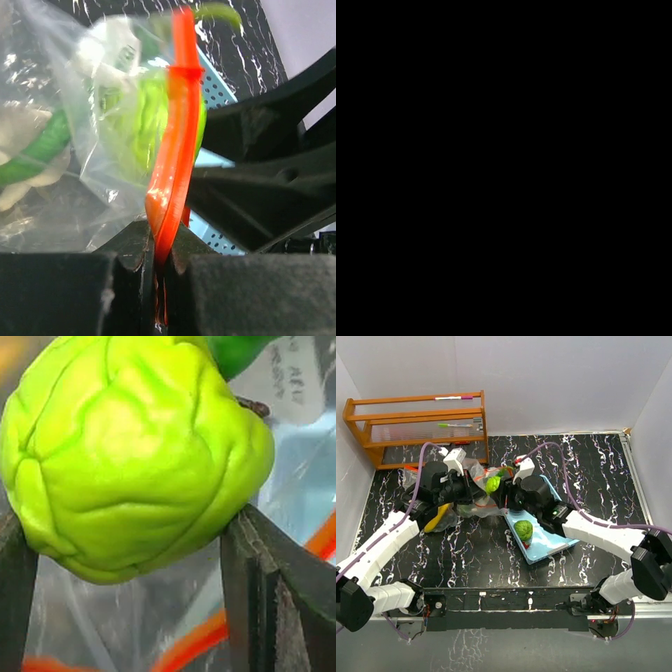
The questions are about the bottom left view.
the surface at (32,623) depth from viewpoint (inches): 14.2
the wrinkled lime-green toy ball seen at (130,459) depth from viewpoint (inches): 4.3
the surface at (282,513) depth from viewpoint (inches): 12.5
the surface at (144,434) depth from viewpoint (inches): 4.4
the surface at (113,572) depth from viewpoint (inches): 5.0
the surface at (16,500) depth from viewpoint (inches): 4.9
